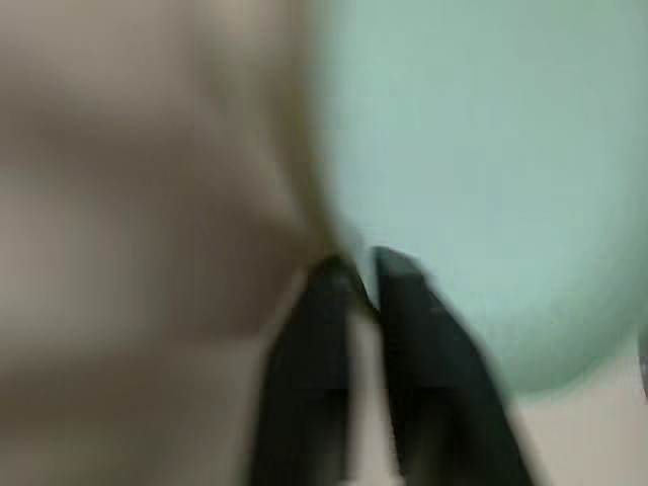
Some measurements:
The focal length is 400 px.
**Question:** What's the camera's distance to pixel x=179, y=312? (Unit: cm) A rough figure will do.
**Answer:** The depth is 8 centimetres.

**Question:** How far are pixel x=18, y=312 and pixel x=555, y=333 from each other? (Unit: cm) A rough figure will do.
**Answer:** Approximately 16 centimetres.

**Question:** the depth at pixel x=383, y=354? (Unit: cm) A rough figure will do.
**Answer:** I'd say 7 centimetres.

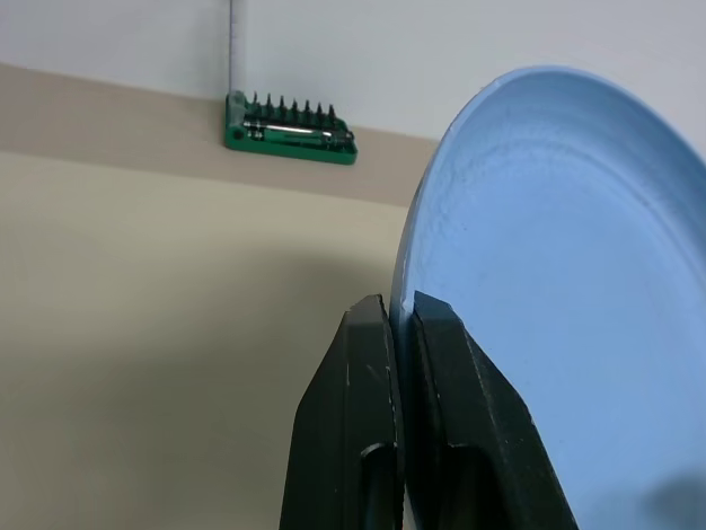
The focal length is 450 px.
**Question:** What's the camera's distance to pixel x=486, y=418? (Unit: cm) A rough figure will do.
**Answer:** The depth is 6 centimetres.

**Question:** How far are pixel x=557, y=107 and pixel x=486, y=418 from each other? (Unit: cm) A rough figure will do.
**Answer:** Approximately 13 centimetres.

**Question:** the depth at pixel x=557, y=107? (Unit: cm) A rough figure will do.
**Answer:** I'd say 16 centimetres.

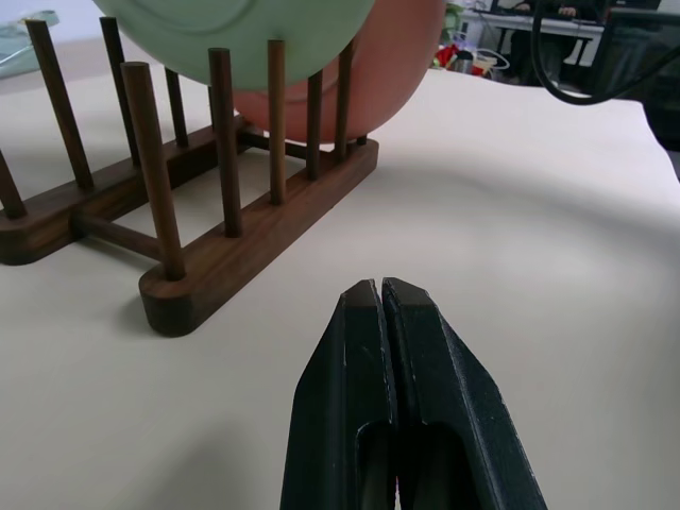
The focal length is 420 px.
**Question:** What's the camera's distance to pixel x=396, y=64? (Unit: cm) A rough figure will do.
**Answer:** The depth is 25 centimetres.

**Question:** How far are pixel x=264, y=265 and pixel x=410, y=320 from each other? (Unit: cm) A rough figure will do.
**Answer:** Approximately 14 centimetres.

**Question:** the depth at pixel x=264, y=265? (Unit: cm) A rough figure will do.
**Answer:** I'd say 20 centimetres.

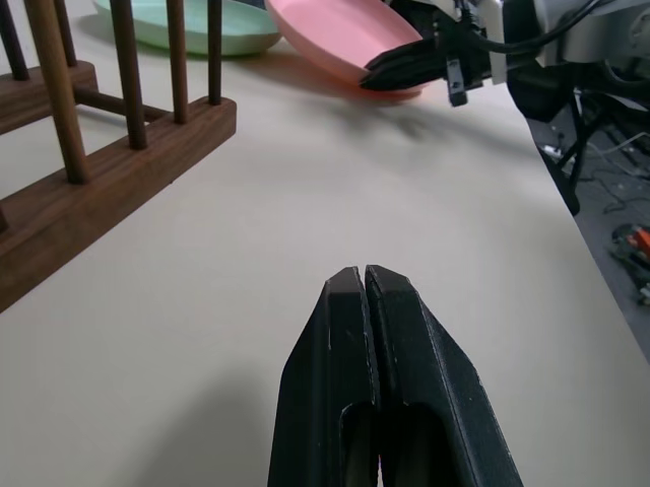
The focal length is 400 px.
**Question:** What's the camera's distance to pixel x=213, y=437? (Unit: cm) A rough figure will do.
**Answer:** The depth is 11 centimetres.

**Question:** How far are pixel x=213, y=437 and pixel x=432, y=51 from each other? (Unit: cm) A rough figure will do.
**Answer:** Approximately 30 centimetres.

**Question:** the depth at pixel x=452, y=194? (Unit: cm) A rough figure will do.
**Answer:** I'd say 24 centimetres.

